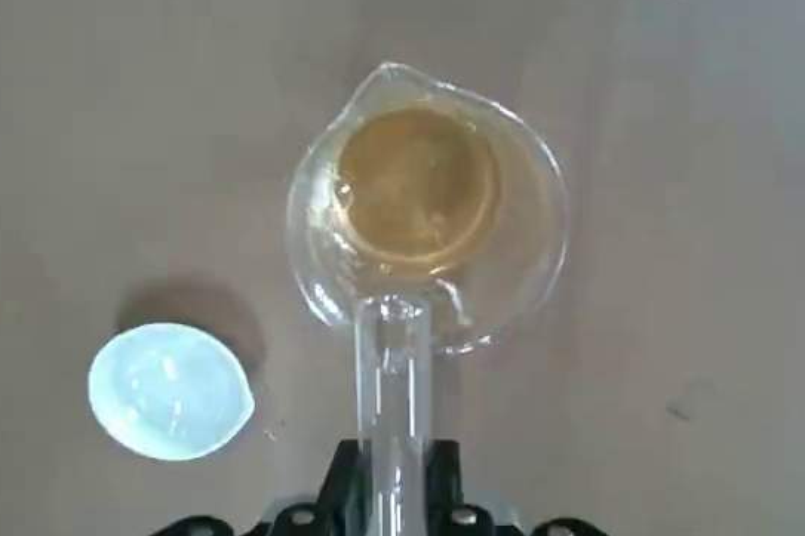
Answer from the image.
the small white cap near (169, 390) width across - 6.7 cm.
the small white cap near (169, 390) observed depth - 25.1 cm.
